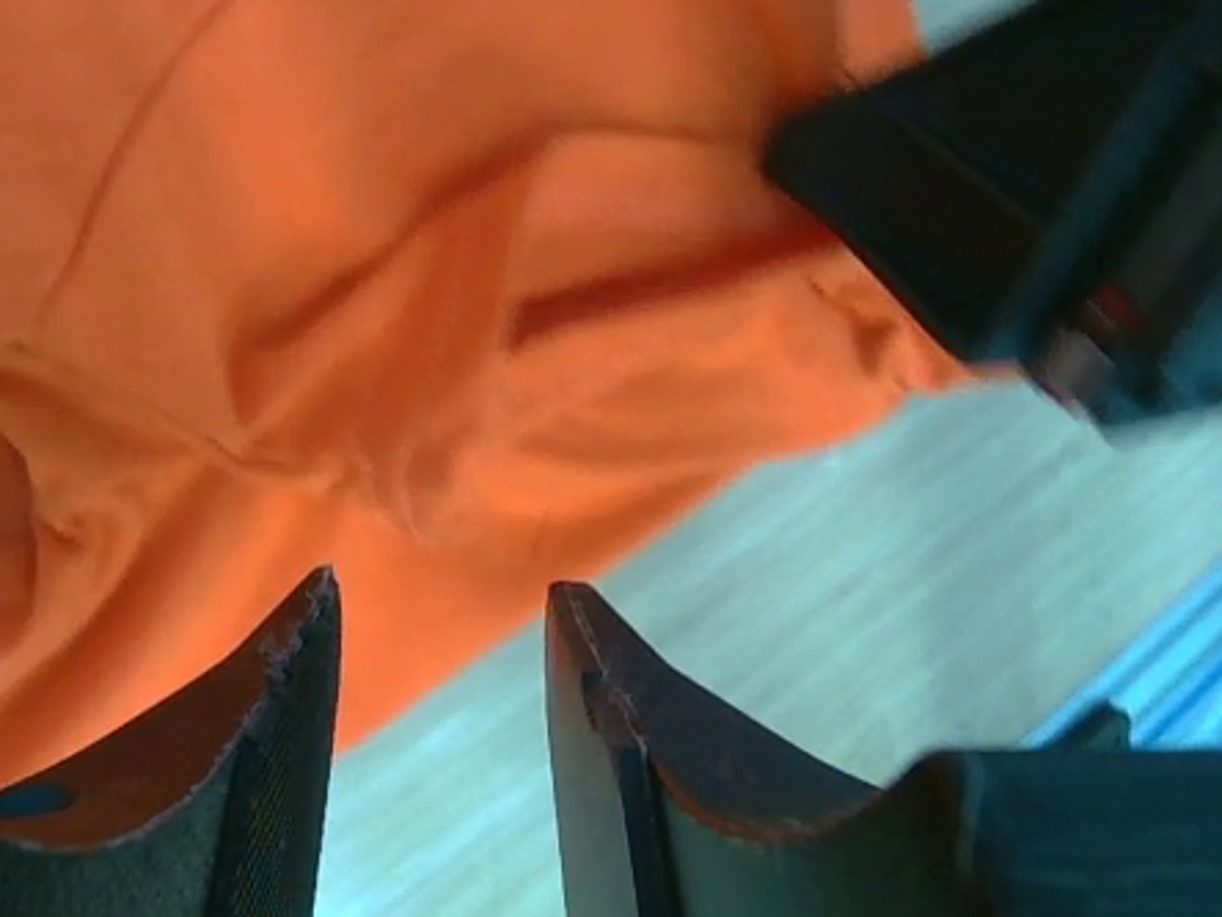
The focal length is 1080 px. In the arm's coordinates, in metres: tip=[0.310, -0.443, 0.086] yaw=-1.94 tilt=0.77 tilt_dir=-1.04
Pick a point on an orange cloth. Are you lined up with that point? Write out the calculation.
Orange cloth: at (144, 210)
Spot straight below the gripper: (274, 484)
Offset right in the image ≈ -0.019 m
Offset up in the image ≈ 0.050 m
Image right, in the arm's axes = (cos(yaw), sin(yaw)) = (cos(-1.94), sin(-1.94)) = (-0.361, -0.933)
Image up, in the arm's axes = (-sin(yaw), cos(yaw)) = (0.933, -0.361)
Move = offset right * image right + offset up * image up = -0.019 * (-0.361, -0.933) + 0.050 * (0.933, -0.361) = (0.054, 0.000) m
New position = tip + move = (0.310, -0.443) + (0.054, 0.000) = (0.364, -0.443) m
Length of the move = sqrt(0.054^2 + 0.000^2) = 0.054 m
Lined up (within 0.02 m)? 0.054 >= 0.02, so no
